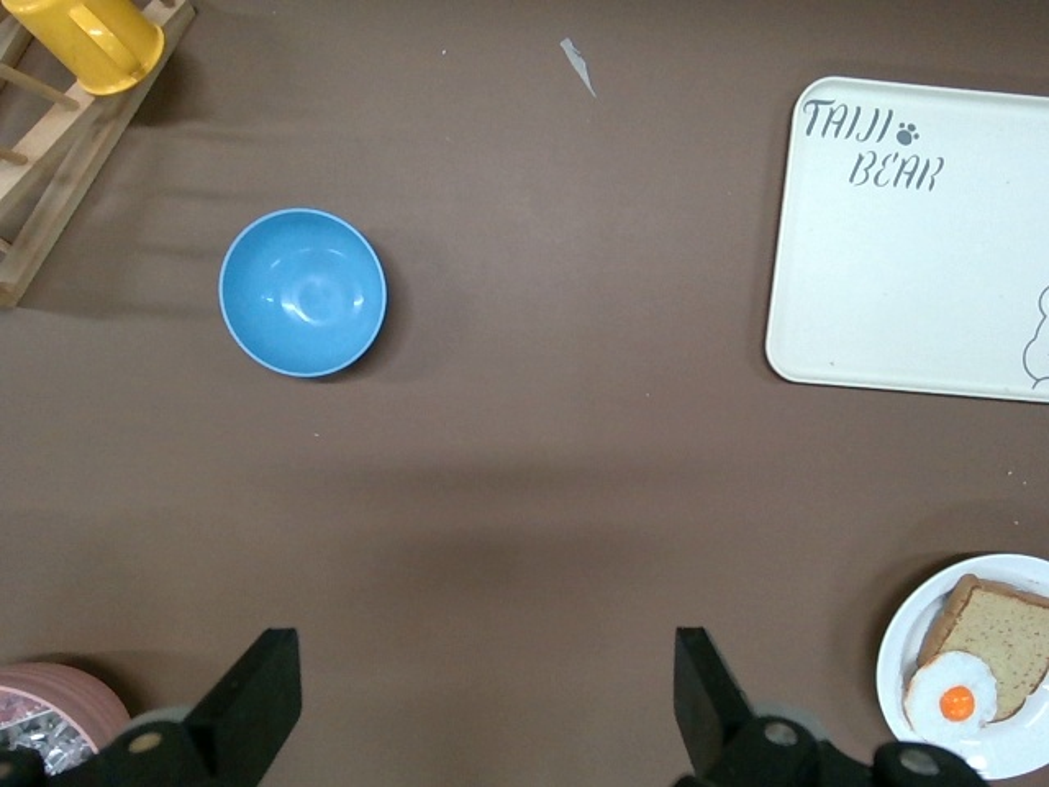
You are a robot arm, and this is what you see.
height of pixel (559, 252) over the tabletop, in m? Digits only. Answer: 0.000
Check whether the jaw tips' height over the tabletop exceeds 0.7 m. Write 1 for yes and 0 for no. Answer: 0
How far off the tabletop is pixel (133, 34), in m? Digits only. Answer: 0.038
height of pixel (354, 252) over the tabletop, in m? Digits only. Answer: 0.017
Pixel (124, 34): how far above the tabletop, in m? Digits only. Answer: 0.045
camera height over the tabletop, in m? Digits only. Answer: 0.570
